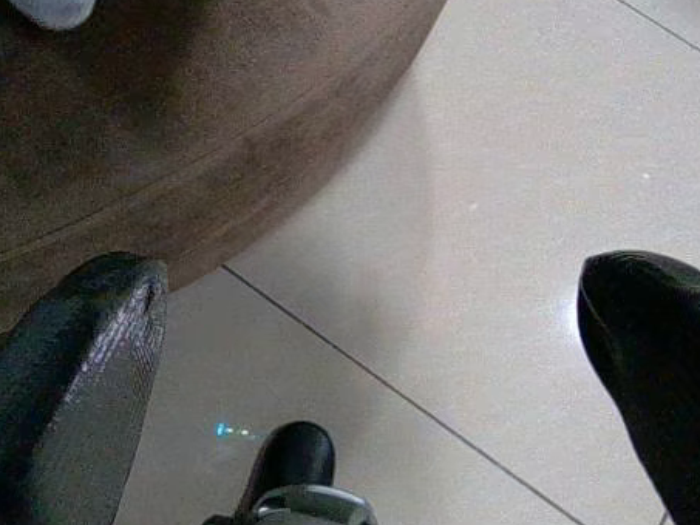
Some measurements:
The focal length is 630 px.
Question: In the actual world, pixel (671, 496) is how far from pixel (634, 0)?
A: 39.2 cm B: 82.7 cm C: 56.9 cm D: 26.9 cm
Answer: B

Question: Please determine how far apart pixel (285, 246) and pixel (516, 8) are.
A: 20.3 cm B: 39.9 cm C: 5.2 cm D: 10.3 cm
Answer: B

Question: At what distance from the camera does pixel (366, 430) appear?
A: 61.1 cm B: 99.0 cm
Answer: A

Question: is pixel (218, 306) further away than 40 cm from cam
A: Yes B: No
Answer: A

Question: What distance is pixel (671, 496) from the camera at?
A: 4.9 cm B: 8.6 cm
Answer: B

